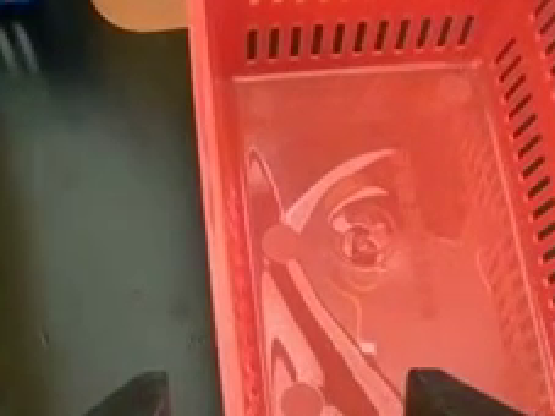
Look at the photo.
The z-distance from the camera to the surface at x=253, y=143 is 26.2 cm.
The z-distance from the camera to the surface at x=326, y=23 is 25.9 cm.
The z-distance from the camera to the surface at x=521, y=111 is 26.0 cm.
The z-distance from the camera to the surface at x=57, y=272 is 24.3 cm.
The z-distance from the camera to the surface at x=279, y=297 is 24.2 cm.
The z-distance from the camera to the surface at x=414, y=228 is 25.5 cm.
